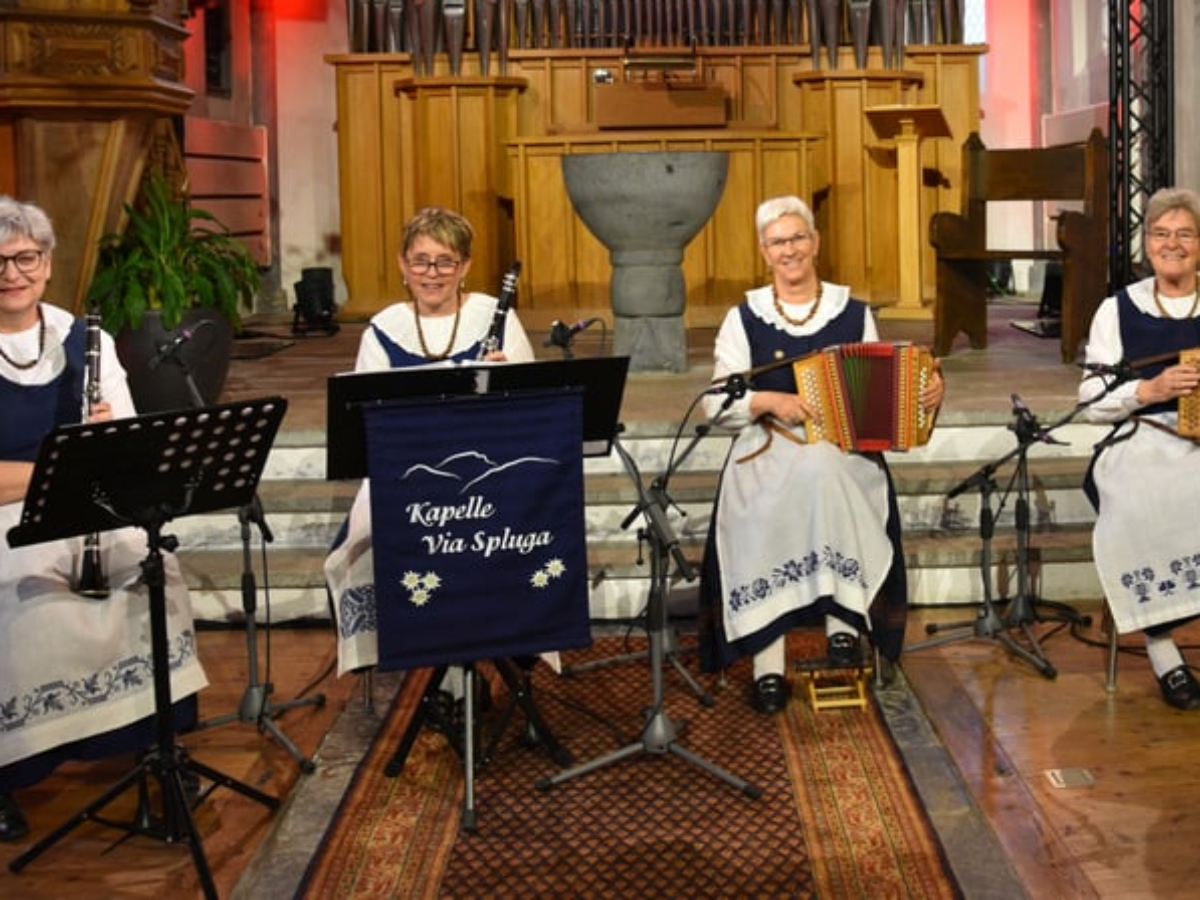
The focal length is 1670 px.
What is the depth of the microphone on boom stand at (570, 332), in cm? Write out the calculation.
Opposite edges: (550, 327), (602, 327)
Physical size ≈ 13.5 cm
Size in the image = 602 - 550 = 52 px
Distance from the camera = focal length · physical size / size in the image = 1670 · 13.5 / 52 = 433.6 cm
